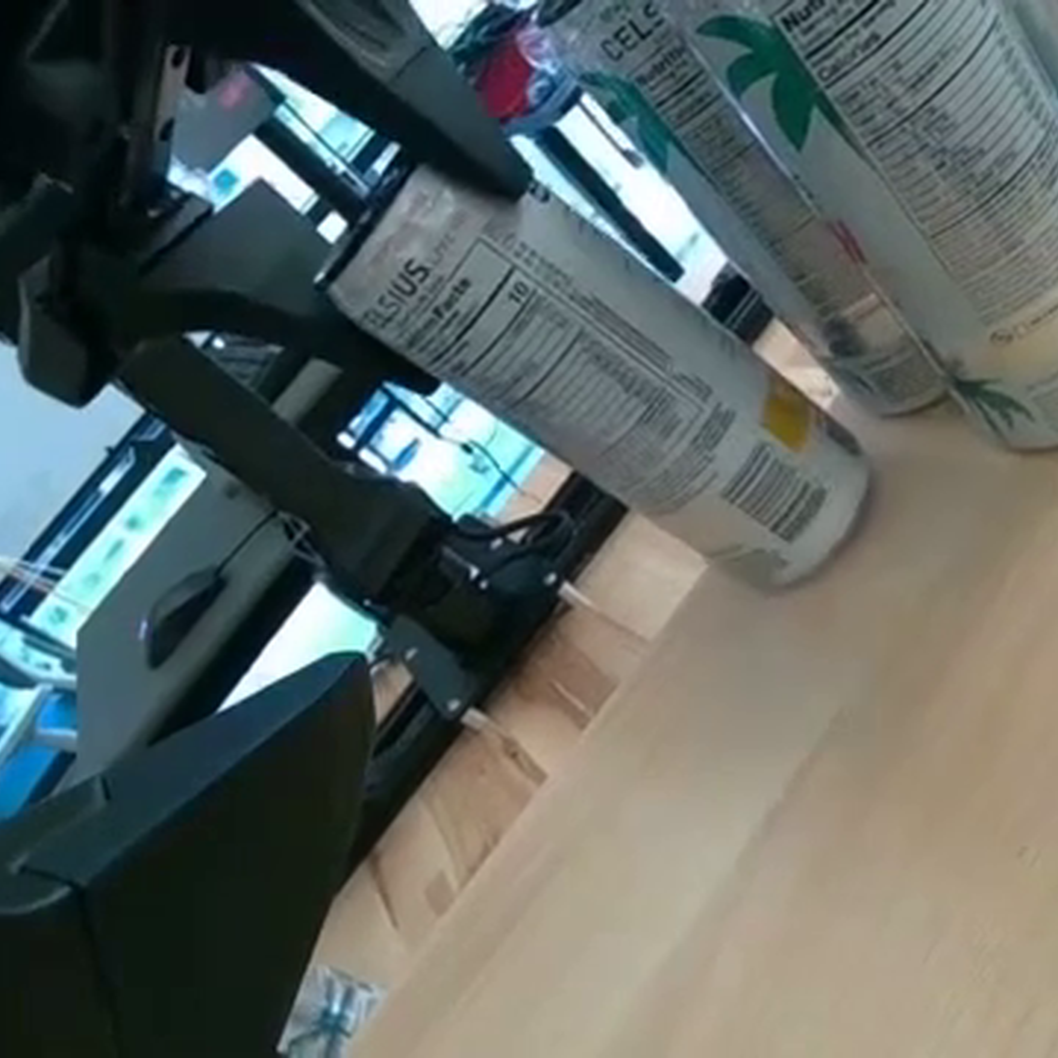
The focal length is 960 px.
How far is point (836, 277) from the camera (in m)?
0.268
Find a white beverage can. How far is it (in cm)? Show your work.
Position in the image: (595, 336)
Edge pixels: (554, 455), (668, 283)
Apparent size = sqrt((668 - 554)^2 + (455 - 283)^2) = 206 px
Physical size: about 5.1 cm
Depth = focal length * physical size / apparent size = 960 * 5.1 / 206 = 23.8 cm
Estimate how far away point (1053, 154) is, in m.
0.204
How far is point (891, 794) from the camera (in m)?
0.225
